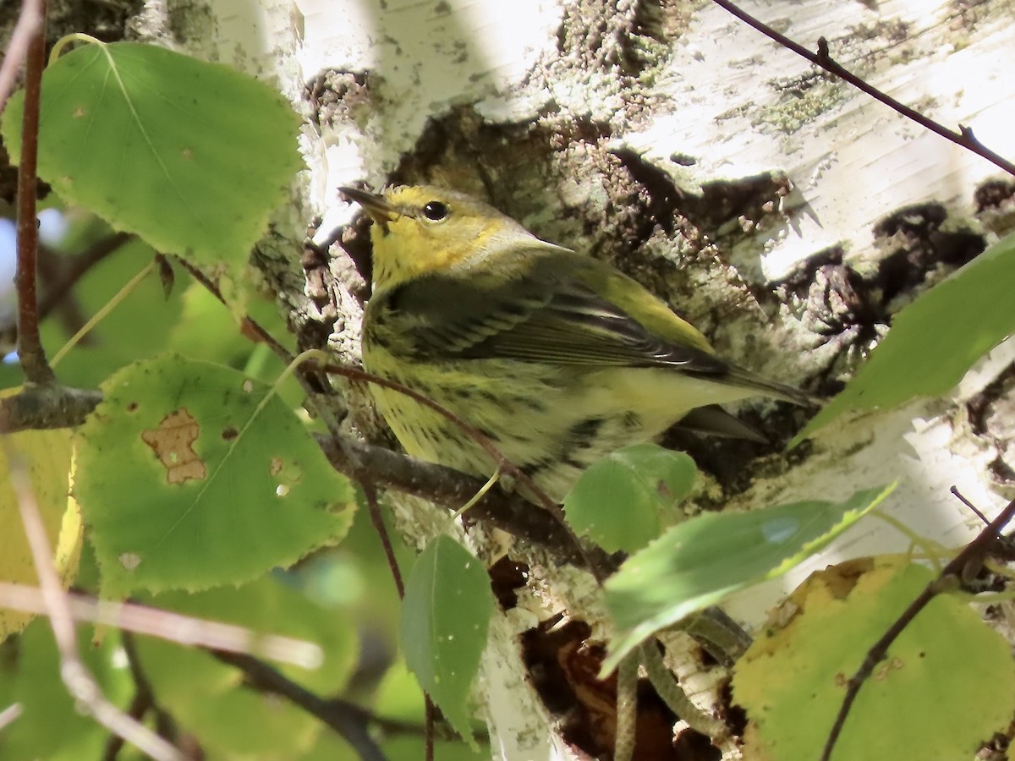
The direct distance between the green leaf at <719, 562> and the leaf with hole at <200, 480> works out to 4.7 inches.
The spot at pixel <677, 132> lies at a distance from the spot at pixel <214, 570> of about 8.5 inches.
Between the green leaf at <719, 562> and the spot at pixel <606, 484>, the one closer to the camera is the green leaf at <719, 562>.
Along the camera's viewing axis, the leaf with hole at <200, 480> is 13.3 inches out.
The z-distance from the camera to the spot at pixel <214, 570> is 13.0 inches.
The distance from the camera to the spot at pixel <677, 132> is 18.7 inches.
Measured in 3D, the distance from the spot at pixel <577, 192> to the spot at pixel <606, 484> is 6.3 inches.
